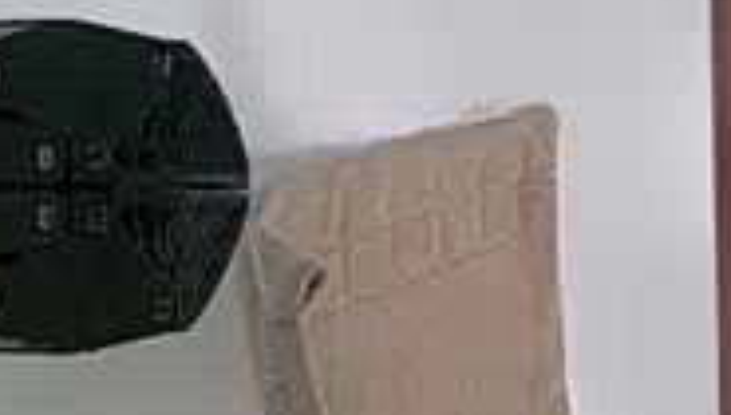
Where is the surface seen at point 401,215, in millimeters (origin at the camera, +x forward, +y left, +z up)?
(414, -19, -4)

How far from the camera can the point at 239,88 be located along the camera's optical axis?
0.370 m

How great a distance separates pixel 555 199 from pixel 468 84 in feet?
0.304

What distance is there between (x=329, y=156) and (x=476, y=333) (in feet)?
0.437

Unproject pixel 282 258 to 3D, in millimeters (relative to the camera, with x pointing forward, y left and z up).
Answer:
(373, 33, -21)

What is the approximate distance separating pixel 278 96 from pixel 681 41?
306 millimetres

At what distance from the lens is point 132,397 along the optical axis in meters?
0.371

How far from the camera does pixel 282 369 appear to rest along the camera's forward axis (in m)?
0.391

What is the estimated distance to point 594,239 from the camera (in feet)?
1.753

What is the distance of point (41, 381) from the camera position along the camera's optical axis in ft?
1.137

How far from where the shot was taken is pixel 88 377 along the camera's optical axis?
357 mm

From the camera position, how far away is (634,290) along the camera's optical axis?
1.873ft

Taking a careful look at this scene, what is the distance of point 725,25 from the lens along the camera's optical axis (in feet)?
7.141

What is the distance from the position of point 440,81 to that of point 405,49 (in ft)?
0.093

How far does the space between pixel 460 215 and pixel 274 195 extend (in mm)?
110

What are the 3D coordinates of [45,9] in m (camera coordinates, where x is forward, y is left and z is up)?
(0.321, 0.108, 0.069)

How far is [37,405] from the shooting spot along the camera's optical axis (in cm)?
34.7
